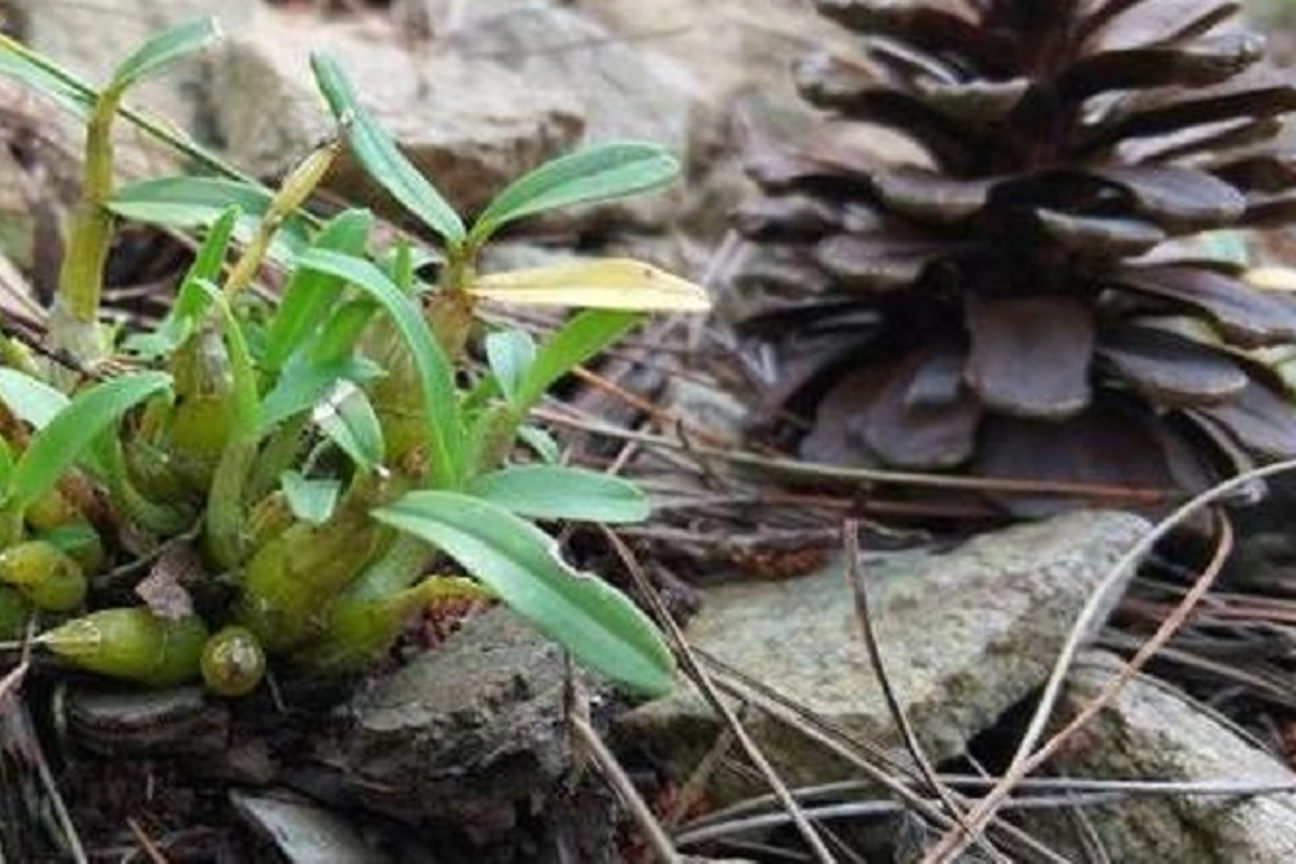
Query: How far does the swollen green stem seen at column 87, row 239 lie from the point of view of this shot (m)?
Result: 0.209 meters
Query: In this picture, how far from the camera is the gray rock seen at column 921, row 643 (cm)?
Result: 22.2 centimeters
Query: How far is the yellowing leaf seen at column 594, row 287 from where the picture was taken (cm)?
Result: 20.2 centimeters
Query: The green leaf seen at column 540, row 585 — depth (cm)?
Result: 18.1 centimeters
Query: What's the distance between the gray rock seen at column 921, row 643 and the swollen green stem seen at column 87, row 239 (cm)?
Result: 7.8 centimeters
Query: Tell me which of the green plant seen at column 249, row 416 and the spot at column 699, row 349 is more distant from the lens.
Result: the spot at column 699, row 349
